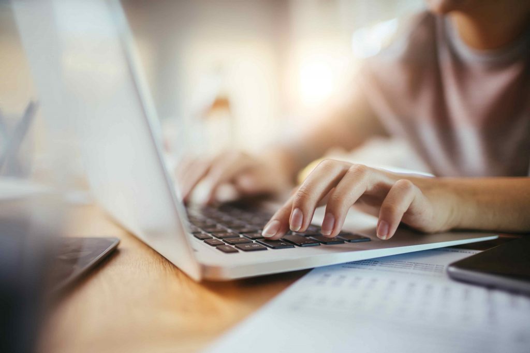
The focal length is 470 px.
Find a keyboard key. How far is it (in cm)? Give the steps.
Pixel: (275, 244)
Edges: (256, 240), (294, 246)
Span in pixels = sqrt((294 - 256)^2 + (246 - 240)^2) = 38 px
True span: about 2.4 cm
Distance from the camera = focal length * true span / span in pixels = 470 * 2.4 / 38 = 29.7 cm
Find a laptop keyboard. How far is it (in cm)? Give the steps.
Pixel: (248, 232)
Edges: (190, 223), (369, 239)
Span in pixels = sqrt((369 - 190)^2 + (239 - 223)^2) = 180 px
True span: about 13.2 cm
Distance from the camera = focal length * true span / span in pixels = 470 * 13.2 / 180 = 34.5 cm
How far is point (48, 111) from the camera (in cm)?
31.3
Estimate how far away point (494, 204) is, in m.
0.380
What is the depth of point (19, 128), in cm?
30.2
